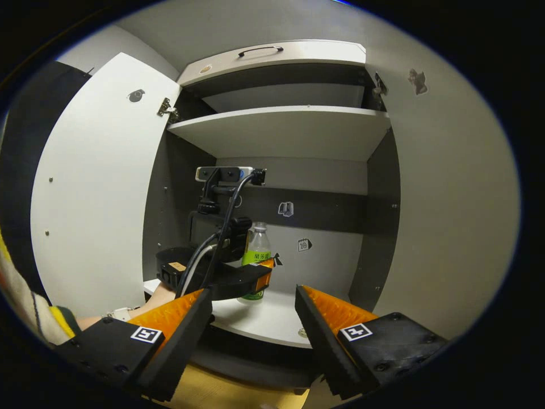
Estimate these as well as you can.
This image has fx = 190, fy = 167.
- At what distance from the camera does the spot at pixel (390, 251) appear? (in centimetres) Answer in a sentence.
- Seen from the camera, the spot at pixel (390, 251) lies at a depth of 22.4 centimetres.
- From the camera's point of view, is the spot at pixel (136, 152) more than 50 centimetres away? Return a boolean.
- false
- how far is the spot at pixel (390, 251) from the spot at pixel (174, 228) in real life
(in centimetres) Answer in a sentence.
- A string stretched from the spot at pixel (174, 228) to the spot at pixel (390, 251) would measure 49.0 centimetres.
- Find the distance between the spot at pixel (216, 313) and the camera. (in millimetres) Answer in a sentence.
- The estimated depth of the spot at pixel (216, 313) from the camera is 289 millimetres.
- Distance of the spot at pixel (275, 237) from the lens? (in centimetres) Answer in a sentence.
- The spot at pixel (275, 237) sits 49.7 centimetres from the camera.
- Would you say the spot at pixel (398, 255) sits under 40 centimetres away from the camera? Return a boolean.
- true
